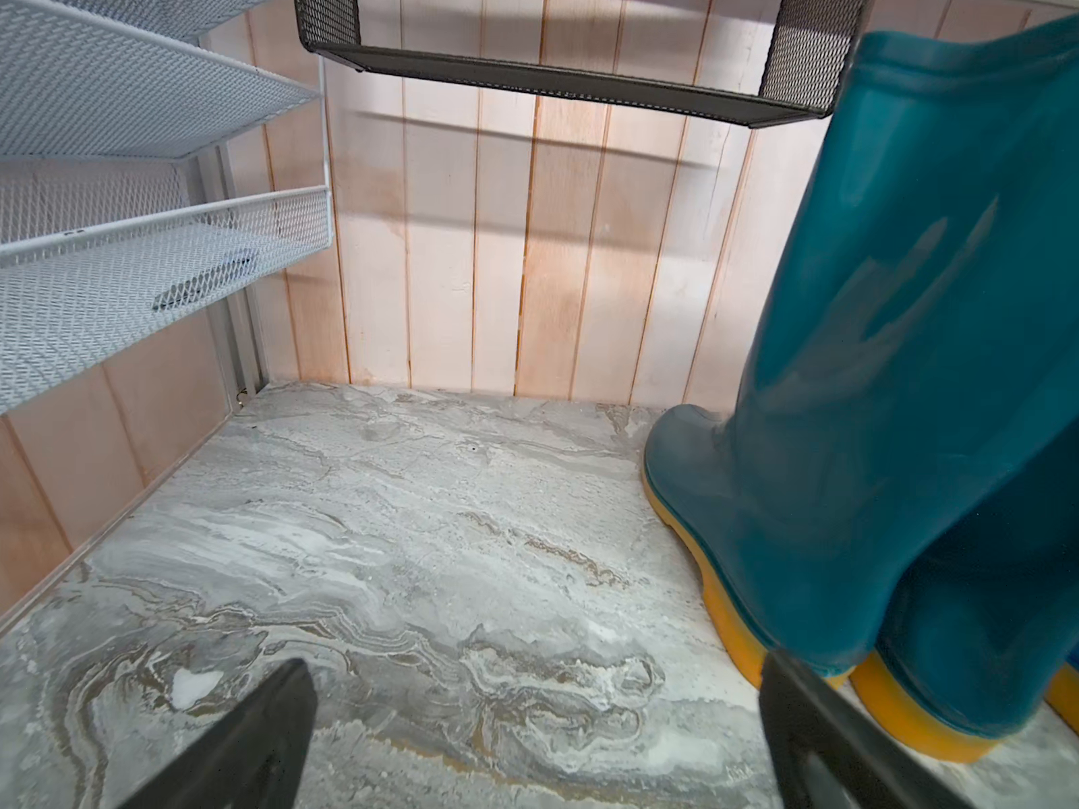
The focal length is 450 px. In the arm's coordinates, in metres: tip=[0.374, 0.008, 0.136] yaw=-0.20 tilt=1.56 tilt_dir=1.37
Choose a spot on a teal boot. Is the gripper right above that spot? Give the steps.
Teal boot: pixel (917, 351)
Spot straight below the gripper: below the picture
Offset right in the picture: about 0.132 m
Offset up in the picture: about 0.091 m
Picture right, in the arm's axes = (cos(yaw), sin(yaw)) = (cos(-0.20), sin(-0.20)) = (0.980, -0.199)
Picture up, in the arm's axes = (-sin(yaw), cos(yaw)) = (0.199, 0.980)
Move = offset right * picture right + offset up * picture up = 0.132 * (0.980, -0.199) + 0.091 * (0.199, 0.980) = (0.147, 0.063) m
New position = tip + move = (0.374, 0.008) + (0.147, 0.063) = (0.521, 0.071) m
Distance to move = sqrt(0.147^2 + 0.063^2) = 0.160 m
Lined up (within 0.02 m)? 0.160 >= 0.02, so no
